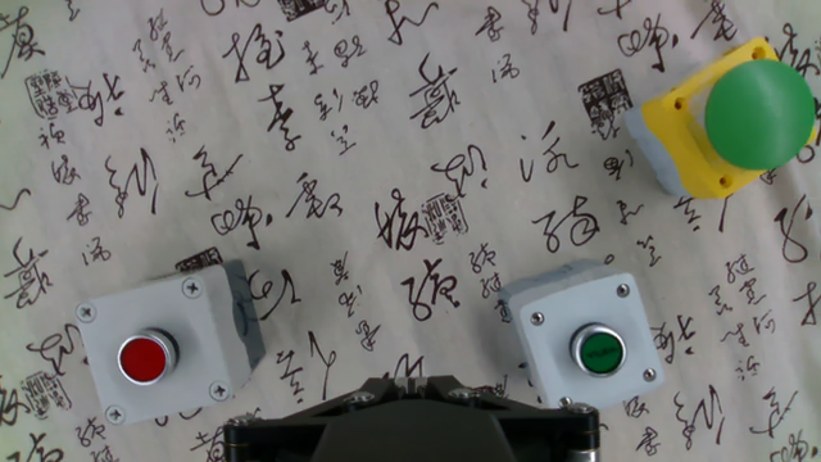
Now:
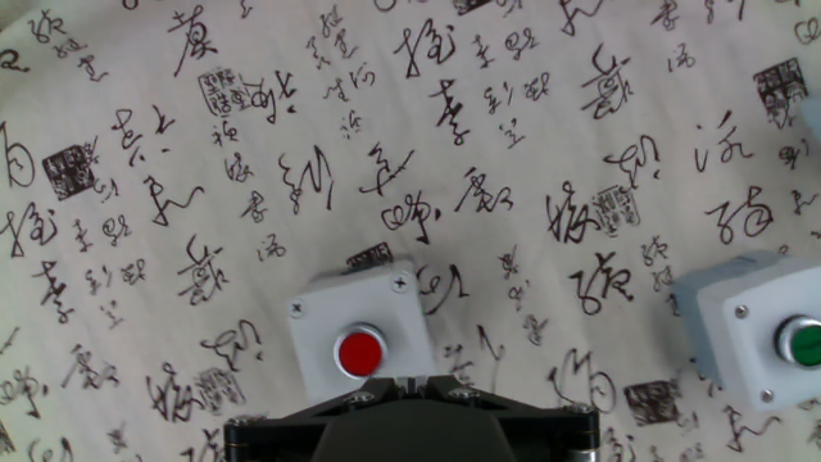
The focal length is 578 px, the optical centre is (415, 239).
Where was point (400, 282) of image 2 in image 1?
[193, 288]
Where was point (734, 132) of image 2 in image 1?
[558, 143]
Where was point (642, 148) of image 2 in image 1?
[469, 157]
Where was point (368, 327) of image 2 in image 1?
[157, 333]
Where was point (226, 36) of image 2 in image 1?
[53, 38]
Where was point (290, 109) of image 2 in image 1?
[117, 112]
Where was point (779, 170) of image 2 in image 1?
[604, 180]
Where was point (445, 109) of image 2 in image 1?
[275, 114]
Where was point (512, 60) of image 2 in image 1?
[341, 68]
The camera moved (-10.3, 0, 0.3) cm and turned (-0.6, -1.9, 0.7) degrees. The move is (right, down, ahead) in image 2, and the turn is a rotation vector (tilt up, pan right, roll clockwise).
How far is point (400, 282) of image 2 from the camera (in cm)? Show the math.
Same point in image 1: (193, 288)
Lens distortion: small
With the camera's turn undone = (193, 288) rotated by (0.6, 1.9, -0.7) degrees = (215, 284)
Disparity in x = 215 - 400 = -185 px
Pixels from centre = 215 - 415 = -200 px
Depth = (focal length × move right - pixels from centre × move ahead) / disparity = (578 × (-10.3) - (-200) × 0.3) / (-185) = (-5953.4 - (-60)) / (-185) = -5893.4 / (-185) = 31.9 cm
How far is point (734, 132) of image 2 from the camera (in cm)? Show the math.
Same point in image 1: (558, 143)
Lens distortion: small
With the camera's turn undone = (558, 143) rotated by (0.6, 1.9, -0.7) degrees = (578, 134)
Disparity in x = 578 - 734 = -156 px
Pixels from centre = 578 - 415 = 163 px
Depth = (focal length × move right - pixels from centre × move ahead) / disparity = (578 × (-10.3) - 163 × 0.3) / (-156) = (-5953.4 - 48.9) / (-156) = -6002.3 / (-156) = 38.5 cm
